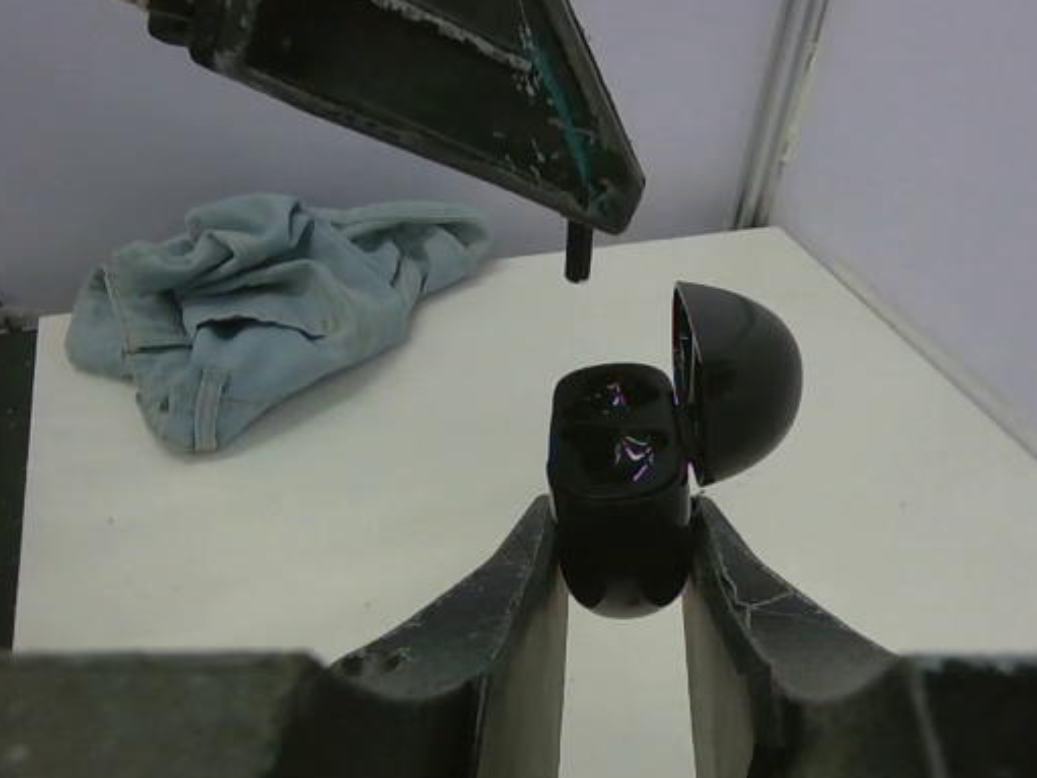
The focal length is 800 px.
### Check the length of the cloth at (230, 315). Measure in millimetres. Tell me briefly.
The real-world length of the cloth at (230, 315) comes to approximately 267 mm.

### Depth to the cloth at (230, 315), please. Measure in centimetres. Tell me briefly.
From the viewpoint of this photo, the cloth at (230, 315) is 55.1 cm away.

